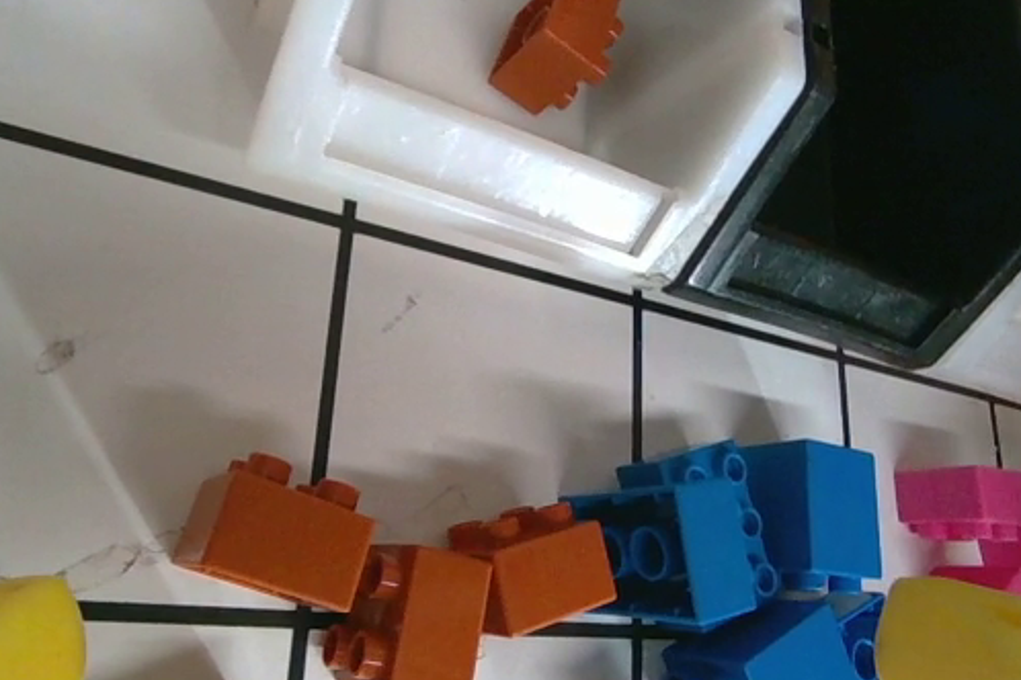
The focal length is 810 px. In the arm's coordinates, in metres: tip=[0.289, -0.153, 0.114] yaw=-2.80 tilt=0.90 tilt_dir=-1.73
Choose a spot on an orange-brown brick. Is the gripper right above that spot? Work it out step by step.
Orange-brown brick: pixel (402, 646)
Going straight down, the gripper lands at: (275, 599)
Gap right in the image ≈ 0.028 m
Gap up in the image ≈ -0.009 m
Image right, in the arm's axes = (cos(yaw), sin(yaw)) = (cos(-2.80), sin(-2.80)) = (-0.942, -0.335)
Image up, in the arm's axes = (-sin(yaw), cos(yaw)) = (0.335, -0.942)
Move = gap right × image right + gap up × image up = 0.028 × (-0.942, -0.335) + (-0.009) × (0.335, -0.942) = (-0.029, -0.001) m
Target = tip + move = (0.289, -0.153) + (-0.029, -0.001) = (0.260, -0.154) m
Length of the move = √((-0.029)² + (-0.001)²) = 0.029 m
Lined up (within 0.02 m)? 0.029 ≥ 0.02, so no
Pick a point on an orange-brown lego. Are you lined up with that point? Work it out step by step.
Orange-brown lego: pixel (271, 537)
Going straight down, the gripper lands at: (275, 599)
Gap right in the image ≈ -0.001 m
Gap up in the image ≈ 0.012 m
Image right, in the arm's axes = (cos(yaw), sin(yaw)) = (cos(-2.80), sin(-2.80)) = (-0.942, -0.335)
Image up, in the arm's axes = (-sin(yaw), cos(yaw)) = (0.335, -0.942)
Move = gap right × image right + gap up × image up = -0.001 × (-0.942, -0.335) + 0.012 × (0.335, -0.942) = (0.005, -0.011) m
Target = tip + move = (0.289, -0.153) + (0.005, -0.011) = (0.294, -0.164) m
Length of the move = √(0.005² + (-0.011)²) = 0.012 m
Lined up (within 0.02 m)? 0.012 < 0.02, so yes
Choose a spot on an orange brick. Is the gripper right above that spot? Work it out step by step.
Orange brick: pixel (562, 31)
Going straight down, the gripper lands at: (275, 599)
Gap right in the image ≈ 0.069 m
Gap up in the image ≈ 0.150 m
Image right, in the arm's axes = (cos(yaw), sin(yaw)) = (cos(-2.80), sin(-2.80)) = (-0.942, -0.335)
Image up, in the arm's axes = (-sin(yaw), cos(yaw)) = (0.335, -0.942)
Move = gap right × image right + gap up × image up = 0.069 × (-0.942, -0.335) + 0.150 × (0.335, -0.942) = (-0.015, -0.164) m
Target = tip + move = (0.289, -0.153) + (-0.015, -0.164) = (0.274, -0.317) m
Length of the move = √((-0.015)² + (-0.164)²) = 0.165 m
Lined up (within 0.02 m)? 0.165 ≥ 0.02, so no
